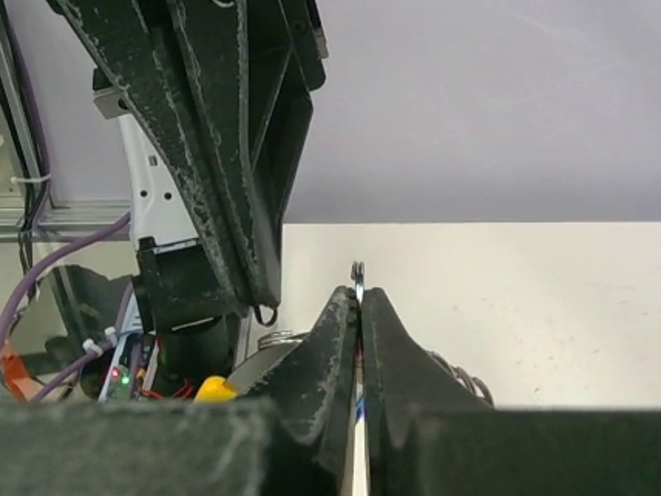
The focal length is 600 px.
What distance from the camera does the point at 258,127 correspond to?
0.167 meters

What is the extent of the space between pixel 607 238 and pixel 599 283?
10.4cm

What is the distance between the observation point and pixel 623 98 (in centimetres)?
75.6

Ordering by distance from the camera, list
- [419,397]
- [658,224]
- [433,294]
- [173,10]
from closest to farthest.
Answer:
[419,397]
[173,10]
[433,294]
[658,224]

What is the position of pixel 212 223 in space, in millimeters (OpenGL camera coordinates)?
(-29, 6, -152)

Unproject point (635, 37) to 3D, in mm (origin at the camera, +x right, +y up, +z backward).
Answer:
(378, 261, -712)

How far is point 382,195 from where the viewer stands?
831mm

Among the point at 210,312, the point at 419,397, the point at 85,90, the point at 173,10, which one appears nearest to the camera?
the point at 419,397

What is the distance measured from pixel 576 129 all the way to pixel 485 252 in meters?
0.219

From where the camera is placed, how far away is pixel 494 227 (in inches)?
30.77

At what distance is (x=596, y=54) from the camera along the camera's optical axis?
723mm

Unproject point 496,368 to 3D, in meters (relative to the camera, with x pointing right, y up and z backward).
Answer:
(0.160, -0.116, -0.574)

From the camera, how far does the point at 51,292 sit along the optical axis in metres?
0.792

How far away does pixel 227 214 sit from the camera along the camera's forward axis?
15.3 cm

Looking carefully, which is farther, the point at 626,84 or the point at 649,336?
the point at 626,84

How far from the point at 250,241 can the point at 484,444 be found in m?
0.125

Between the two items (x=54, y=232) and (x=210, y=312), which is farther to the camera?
(x=54, y=232)

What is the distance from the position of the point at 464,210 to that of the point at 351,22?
1.014 feet

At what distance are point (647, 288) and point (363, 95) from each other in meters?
0.411

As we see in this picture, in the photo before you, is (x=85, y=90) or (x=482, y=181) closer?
(x=85, y=90)

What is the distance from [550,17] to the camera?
0.698m

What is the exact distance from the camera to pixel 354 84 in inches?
29.17

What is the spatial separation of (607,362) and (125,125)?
49.1cm
